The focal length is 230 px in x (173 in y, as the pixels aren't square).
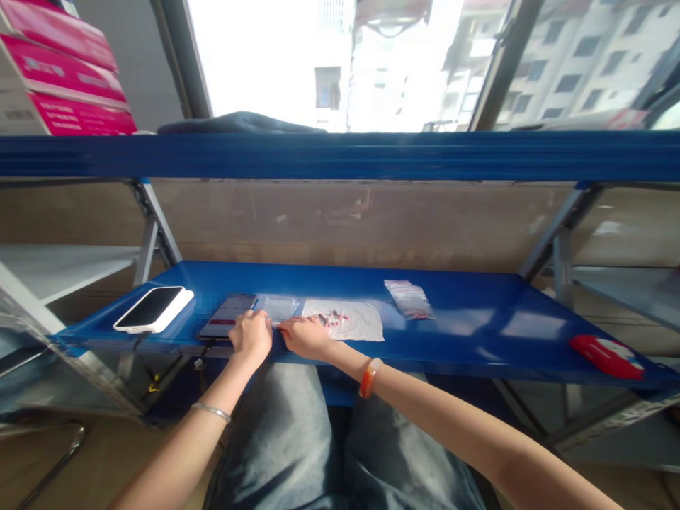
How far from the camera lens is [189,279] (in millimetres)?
659

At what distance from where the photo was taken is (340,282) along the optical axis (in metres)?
0.678

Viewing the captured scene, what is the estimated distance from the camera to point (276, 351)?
44.1 cm

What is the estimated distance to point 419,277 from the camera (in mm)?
749

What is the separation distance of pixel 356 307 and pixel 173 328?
0.402m

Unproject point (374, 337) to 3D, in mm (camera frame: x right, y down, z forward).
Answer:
(65, 211, 444)

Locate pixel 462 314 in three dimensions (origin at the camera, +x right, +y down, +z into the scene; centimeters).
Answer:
(38.6, 25.3, 76.1)

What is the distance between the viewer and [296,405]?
380mm

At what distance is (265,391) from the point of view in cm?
38.9

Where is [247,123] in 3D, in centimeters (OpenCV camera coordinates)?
(-9.5, -17.8, 22.3)

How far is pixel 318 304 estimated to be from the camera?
0.531m

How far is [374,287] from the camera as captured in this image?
647 mm

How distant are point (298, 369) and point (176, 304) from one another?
315 millimetres

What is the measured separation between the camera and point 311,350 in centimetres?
33.8

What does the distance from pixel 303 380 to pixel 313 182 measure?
0.729 m
